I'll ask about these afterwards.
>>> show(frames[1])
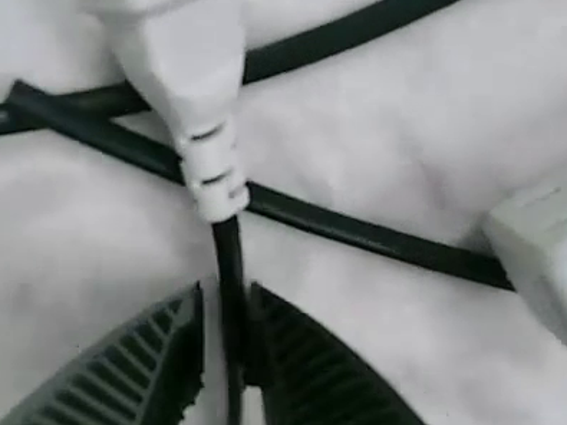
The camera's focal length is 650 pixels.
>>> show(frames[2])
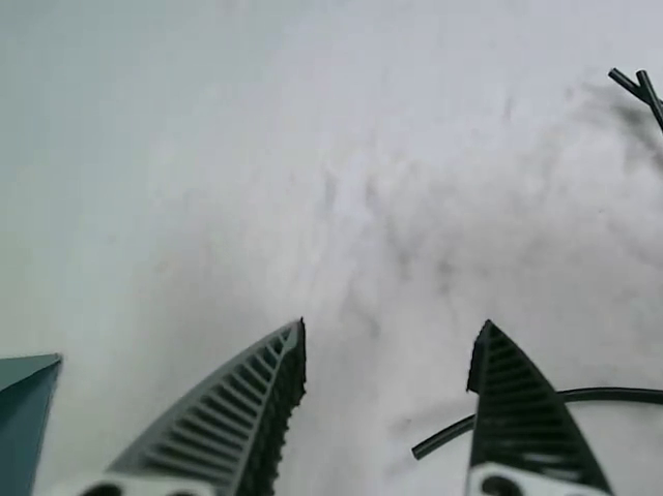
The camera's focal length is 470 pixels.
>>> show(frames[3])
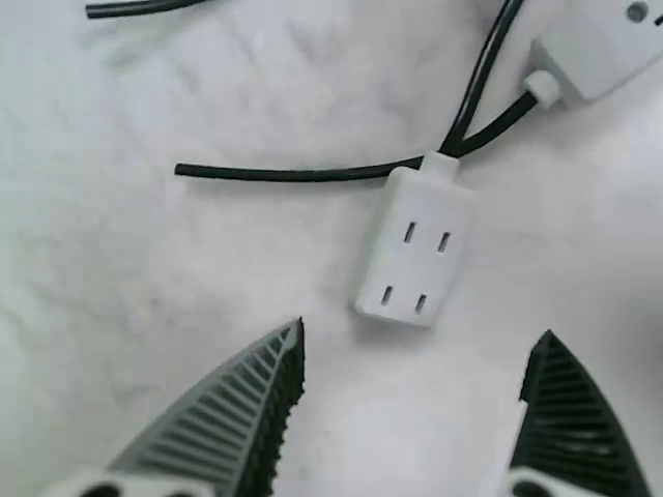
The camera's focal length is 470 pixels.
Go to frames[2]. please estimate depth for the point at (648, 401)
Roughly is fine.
approximately 16 cm
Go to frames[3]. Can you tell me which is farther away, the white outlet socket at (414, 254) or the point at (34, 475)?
the point at (34, 475)
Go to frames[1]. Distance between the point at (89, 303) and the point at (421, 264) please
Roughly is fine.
approximately 6 cm
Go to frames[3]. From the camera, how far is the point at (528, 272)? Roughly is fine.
approximately 17 cm
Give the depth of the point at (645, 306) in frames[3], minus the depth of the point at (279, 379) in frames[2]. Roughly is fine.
6 cm
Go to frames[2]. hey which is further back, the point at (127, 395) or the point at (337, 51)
the point at (337, 51)
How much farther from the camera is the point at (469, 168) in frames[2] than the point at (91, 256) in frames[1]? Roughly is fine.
10 cm
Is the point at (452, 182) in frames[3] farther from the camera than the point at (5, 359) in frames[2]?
nope
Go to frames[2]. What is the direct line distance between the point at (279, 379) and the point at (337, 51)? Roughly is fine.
approximately 22 cm
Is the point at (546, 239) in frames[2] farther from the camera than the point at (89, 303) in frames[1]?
yep
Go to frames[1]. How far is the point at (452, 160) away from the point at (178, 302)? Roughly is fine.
approximately 5 cm
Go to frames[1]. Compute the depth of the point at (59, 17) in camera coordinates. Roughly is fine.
approximately 10 cm
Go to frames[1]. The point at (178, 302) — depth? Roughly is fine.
approximately 12 cm
